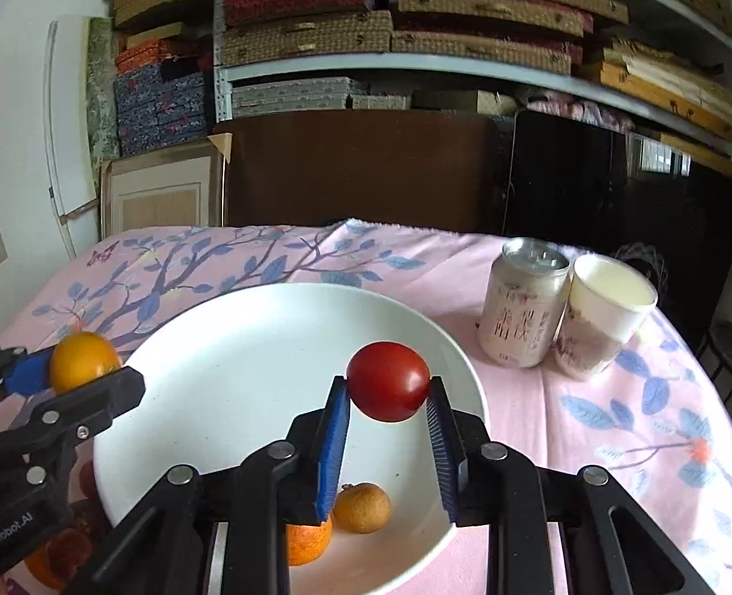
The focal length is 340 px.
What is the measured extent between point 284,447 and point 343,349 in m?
0.188

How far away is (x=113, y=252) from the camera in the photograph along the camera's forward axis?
447 mm

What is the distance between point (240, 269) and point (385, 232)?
0.199 metres

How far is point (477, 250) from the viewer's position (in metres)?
0.411

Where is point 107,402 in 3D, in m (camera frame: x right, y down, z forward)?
(-0.100, 0.039, 0.098)

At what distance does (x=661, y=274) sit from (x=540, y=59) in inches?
30.84

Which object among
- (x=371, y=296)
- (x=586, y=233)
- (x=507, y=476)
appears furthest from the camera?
(x=586, y=233)

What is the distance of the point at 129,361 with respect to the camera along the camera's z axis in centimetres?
21.4

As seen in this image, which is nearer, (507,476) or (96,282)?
(507,476)

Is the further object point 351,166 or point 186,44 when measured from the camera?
point 186,44

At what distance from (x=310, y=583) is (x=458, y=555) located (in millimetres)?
79

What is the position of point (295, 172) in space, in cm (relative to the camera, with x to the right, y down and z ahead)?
(-22.1, -38.5, 99.5)

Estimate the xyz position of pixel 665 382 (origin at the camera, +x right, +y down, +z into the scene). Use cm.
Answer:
(25.8, 7.4, 20.4)

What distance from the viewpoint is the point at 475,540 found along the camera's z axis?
0.476 feet

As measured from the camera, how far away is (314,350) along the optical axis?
270 millimetres

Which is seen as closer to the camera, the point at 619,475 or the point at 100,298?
the point at 619,475

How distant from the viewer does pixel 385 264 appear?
15.31 inches

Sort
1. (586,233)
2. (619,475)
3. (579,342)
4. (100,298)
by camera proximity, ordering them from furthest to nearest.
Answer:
(586,233)
(100,298)
(579,342)
(619,475)

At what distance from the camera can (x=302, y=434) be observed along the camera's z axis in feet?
0.297

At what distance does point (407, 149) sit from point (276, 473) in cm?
97.0

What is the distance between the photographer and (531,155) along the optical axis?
773 mm

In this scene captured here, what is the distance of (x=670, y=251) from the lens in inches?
30.16

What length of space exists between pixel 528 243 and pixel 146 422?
1.052ft
